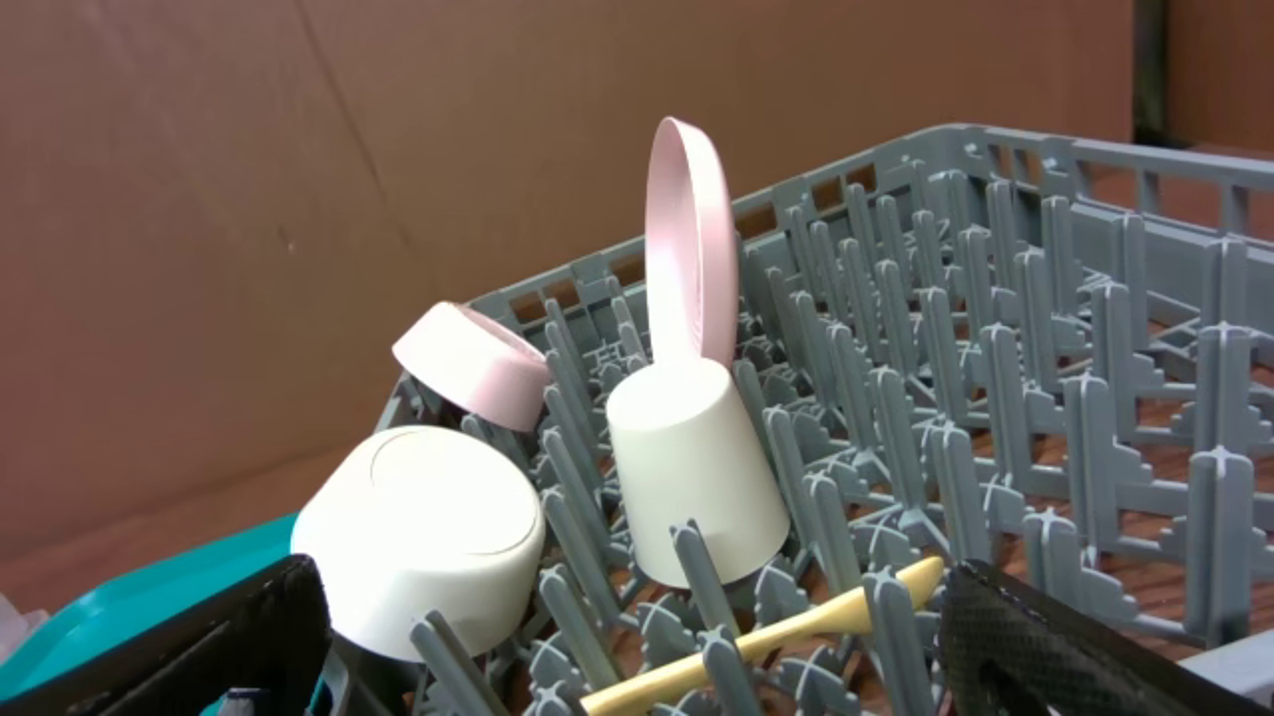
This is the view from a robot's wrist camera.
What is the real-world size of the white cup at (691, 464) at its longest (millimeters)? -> 101 mm.
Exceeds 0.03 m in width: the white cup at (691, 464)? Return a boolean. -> True
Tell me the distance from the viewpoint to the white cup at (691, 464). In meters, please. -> 0.269 m.
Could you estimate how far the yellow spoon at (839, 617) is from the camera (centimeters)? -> 24.7 cm.
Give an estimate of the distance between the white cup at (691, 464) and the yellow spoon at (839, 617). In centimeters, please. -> 8.1 cm.
